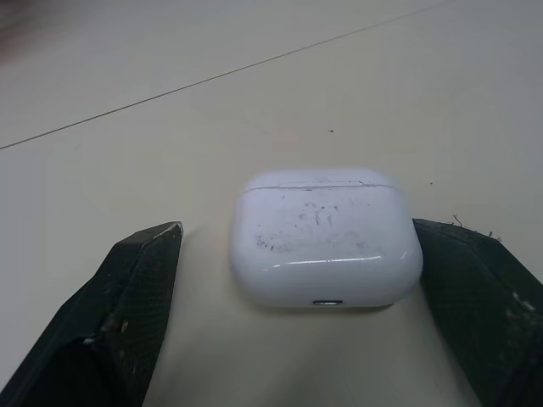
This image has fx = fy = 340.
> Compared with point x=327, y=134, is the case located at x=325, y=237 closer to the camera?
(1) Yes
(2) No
(1)
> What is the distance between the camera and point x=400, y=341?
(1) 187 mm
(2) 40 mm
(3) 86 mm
(3)
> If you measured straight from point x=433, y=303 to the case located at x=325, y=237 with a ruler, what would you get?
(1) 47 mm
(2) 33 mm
(2)
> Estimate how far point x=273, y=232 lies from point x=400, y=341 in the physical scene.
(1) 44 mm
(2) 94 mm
(1)
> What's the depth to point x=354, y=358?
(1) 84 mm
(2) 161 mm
(1)
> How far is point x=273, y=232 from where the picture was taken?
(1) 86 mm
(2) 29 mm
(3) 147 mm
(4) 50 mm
(1)
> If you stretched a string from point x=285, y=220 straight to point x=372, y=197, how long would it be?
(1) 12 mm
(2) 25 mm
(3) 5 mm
(2)
